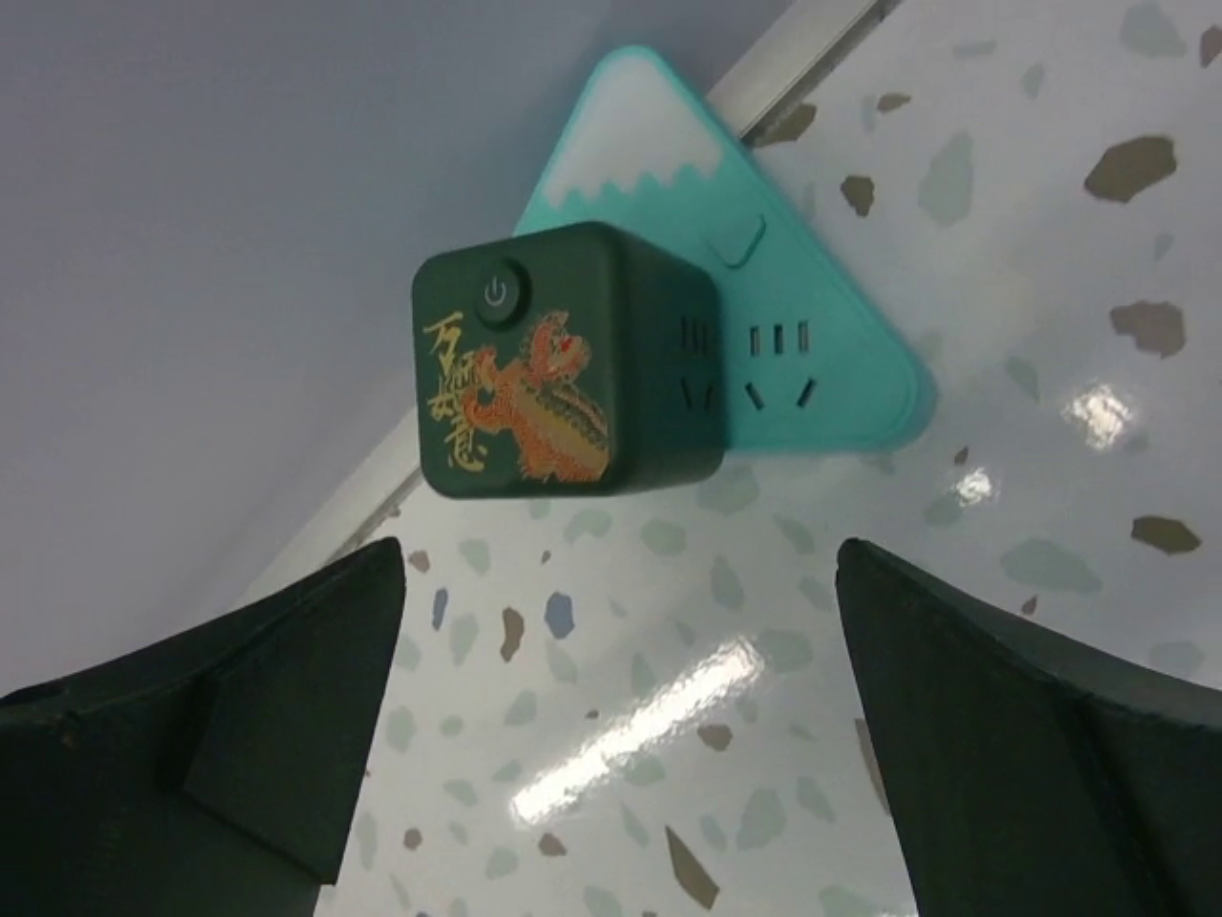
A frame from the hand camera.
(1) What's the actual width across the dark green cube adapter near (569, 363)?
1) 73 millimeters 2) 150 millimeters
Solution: 1)
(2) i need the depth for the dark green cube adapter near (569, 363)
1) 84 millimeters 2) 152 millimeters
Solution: 2)
